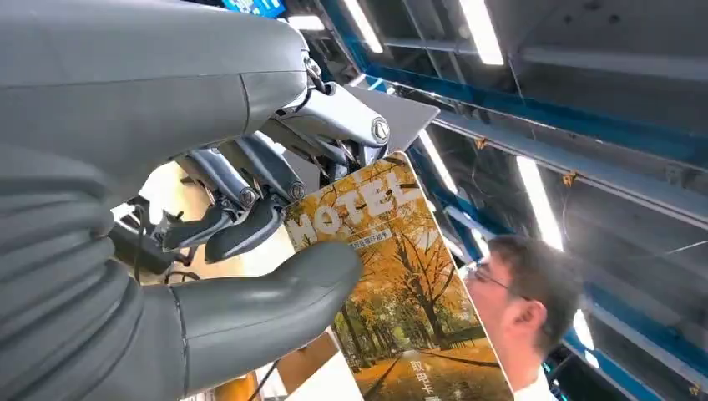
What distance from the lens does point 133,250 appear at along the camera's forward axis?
53.4cm

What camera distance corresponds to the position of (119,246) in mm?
527
